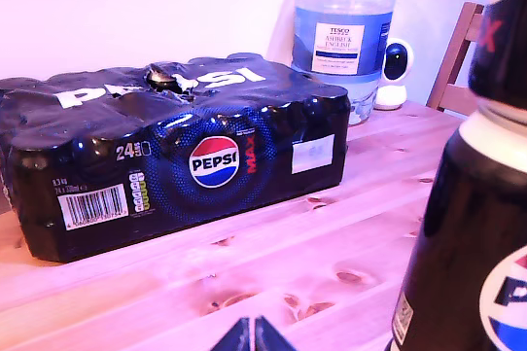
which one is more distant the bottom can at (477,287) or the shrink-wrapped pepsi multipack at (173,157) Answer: The shrink-wrapped pepsi multipack lies farther out.
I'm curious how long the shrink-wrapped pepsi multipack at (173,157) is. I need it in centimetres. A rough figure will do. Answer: I'd guess 38 centimetres.
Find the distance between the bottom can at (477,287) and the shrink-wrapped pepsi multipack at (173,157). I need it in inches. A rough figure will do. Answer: approx 13 inches
